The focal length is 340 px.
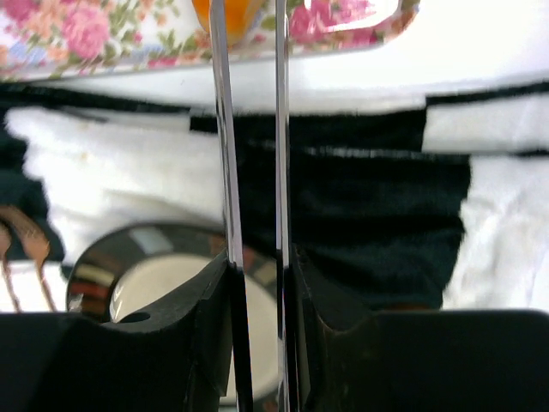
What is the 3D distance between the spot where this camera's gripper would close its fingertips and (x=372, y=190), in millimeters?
97

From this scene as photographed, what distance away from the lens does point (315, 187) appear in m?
0.218

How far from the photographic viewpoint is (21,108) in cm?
22.3

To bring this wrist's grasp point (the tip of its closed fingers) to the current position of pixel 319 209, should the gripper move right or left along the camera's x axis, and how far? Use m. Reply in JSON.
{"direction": "right", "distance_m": 0.033}

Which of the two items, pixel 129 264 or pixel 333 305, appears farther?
pixel 129 264

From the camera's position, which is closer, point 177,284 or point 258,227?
point 258,227

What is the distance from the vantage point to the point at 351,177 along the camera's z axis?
0.700 feet

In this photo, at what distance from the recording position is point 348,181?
214mm

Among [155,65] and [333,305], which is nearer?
[333,305]

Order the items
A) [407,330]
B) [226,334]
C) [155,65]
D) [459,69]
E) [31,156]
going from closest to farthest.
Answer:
[407,330]
[226,334]
[459,69]
[155,65]
[31,156]

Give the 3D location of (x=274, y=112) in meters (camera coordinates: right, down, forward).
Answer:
(-0.001, -0.061, 0.214)

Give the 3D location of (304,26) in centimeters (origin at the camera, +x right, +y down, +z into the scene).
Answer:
(1.7, -10.7, 19.7)

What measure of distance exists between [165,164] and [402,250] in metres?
0.166

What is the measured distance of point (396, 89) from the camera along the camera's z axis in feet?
0.667

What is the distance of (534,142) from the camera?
193 millimetres

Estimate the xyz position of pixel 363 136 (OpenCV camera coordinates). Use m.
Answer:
(0.053, -0.044, 0.207)

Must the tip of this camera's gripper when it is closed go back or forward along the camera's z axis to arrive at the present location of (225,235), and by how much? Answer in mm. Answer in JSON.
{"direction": "forward", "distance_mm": 76}

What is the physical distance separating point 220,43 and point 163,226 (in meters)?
0.122

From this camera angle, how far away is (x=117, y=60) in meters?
0.222

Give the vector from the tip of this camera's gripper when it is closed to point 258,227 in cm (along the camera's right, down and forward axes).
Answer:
(-0.6, -0.7, 7.2)

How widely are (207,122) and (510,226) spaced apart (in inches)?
8.01

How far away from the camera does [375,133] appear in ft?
0.675

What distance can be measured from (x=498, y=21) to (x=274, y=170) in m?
0.149

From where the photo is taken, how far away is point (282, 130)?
0.697 ft

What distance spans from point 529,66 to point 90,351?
243 millimetres

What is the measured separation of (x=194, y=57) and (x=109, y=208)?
5.00 inches

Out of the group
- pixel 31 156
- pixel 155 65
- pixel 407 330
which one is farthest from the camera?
pixel 31 156
